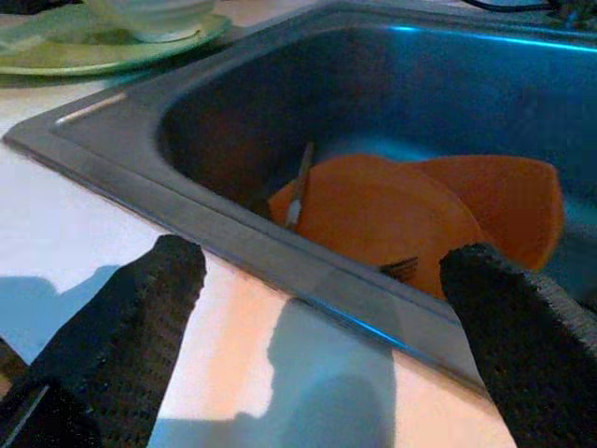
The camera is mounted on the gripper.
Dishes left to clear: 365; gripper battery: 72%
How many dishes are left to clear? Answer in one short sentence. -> There are 365 dishes left to clear.
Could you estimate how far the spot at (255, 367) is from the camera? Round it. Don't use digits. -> five inches
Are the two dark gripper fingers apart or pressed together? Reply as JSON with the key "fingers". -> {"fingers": "apart"}
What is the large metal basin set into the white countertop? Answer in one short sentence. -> It is a kitchen sink.
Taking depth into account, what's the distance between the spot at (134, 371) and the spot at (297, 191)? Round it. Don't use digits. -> fourteen inches
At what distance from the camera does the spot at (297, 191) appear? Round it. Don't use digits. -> sixteen inches
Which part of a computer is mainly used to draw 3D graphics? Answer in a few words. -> The graphics card (GPU)
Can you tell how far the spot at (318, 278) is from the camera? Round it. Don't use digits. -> five inches
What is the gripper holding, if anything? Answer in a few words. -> Nothing
